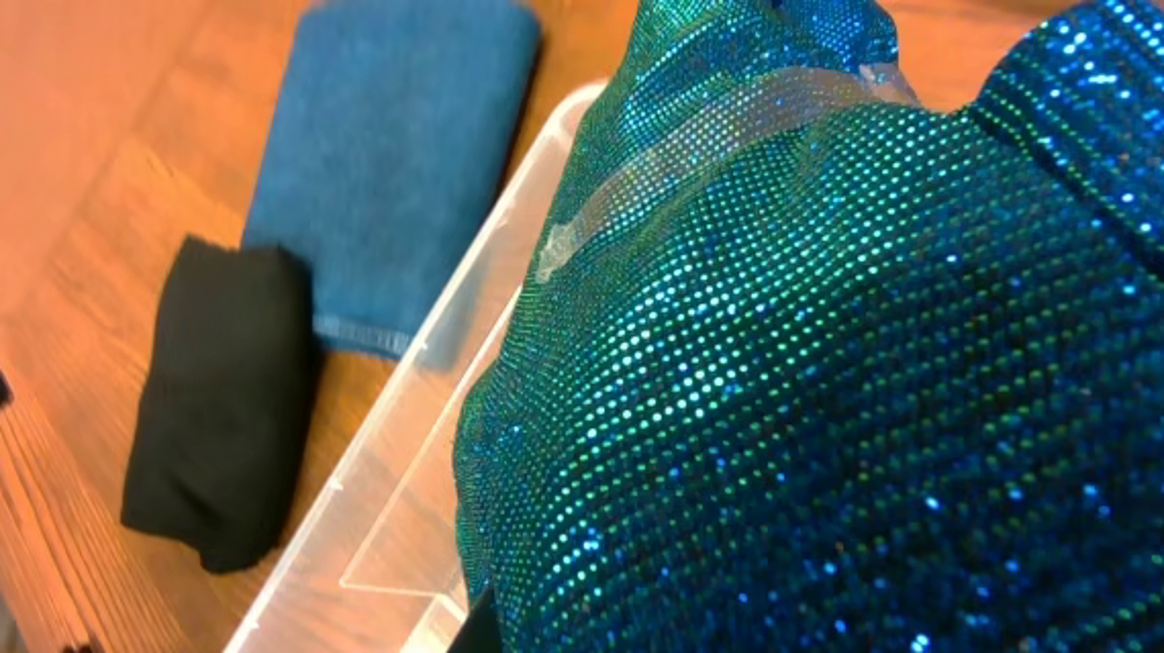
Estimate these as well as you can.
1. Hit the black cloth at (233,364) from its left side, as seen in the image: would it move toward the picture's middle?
yes
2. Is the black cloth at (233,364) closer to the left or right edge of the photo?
left
